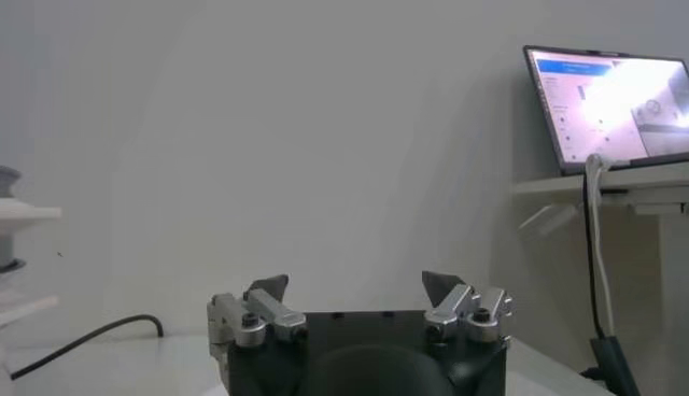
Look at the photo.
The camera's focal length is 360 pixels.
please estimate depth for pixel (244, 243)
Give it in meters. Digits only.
0.554
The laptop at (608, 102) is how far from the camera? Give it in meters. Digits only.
0.608
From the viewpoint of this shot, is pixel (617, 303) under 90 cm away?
yes
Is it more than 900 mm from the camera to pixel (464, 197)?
no
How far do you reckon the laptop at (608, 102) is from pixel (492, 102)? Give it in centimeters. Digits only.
19.4
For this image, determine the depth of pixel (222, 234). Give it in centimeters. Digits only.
54.8
